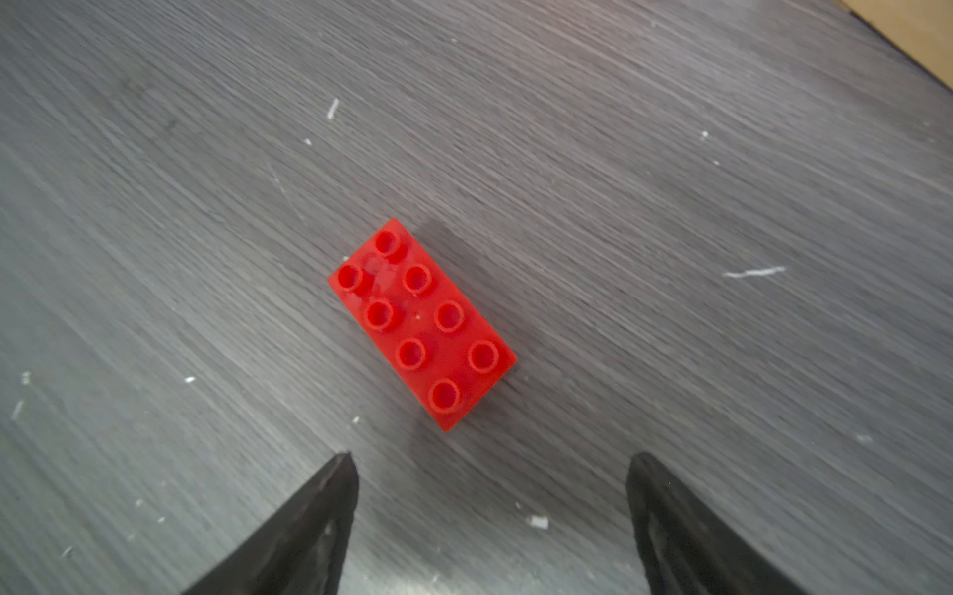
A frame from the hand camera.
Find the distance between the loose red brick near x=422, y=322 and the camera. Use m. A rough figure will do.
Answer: 0.10 meters
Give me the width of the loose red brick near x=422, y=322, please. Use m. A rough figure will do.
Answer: 0.03 meters
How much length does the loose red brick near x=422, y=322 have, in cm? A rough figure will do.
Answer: 6 centimeters
